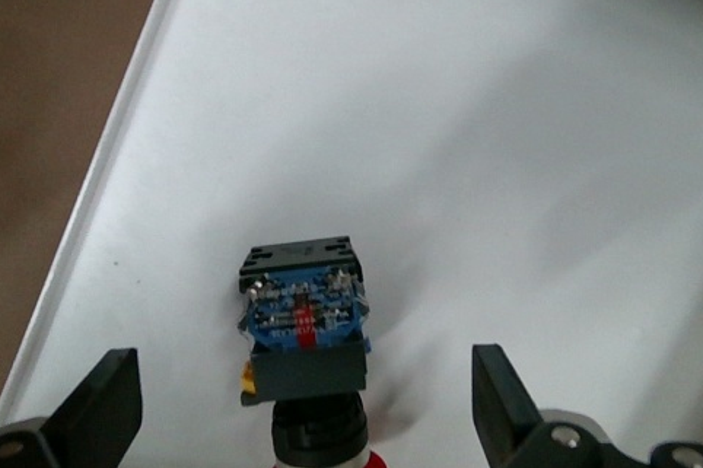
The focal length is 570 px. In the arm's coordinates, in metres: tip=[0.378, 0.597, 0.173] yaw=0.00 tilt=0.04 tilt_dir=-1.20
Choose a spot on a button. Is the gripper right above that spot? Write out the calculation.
Button: pixel (304, 355)
Spot straight below the gripper: (306, 354)
Error right in the picture ≈ -0.001 m
Error up in the picture ≈ 0.000 m
Picture right, in the arm's axes = (cos(yaw), sin(yaw)) = (cos(0.00), sin(0.00)) = (1.000, 0.000)
Picture up, in the arm's axes = (-sin(yaw), cos(yaw)) = (0.000, 1.000)
Move = error right * picture right + error up * picture up = -0.001 * (1.000, 0.000) + 0.000 * (0.000, 1.000) = (-0.001, 0.000) m
Target = tip + move = (0.378, 0.597) + (-0.001, 0.000) = (0.377, 0.597) m
Distance to move = sqrt((-0.001)^2 + 0.000^2) = 0.001 m
Lined up (within 0.02 m)? 0.001 < 0.02, so yes
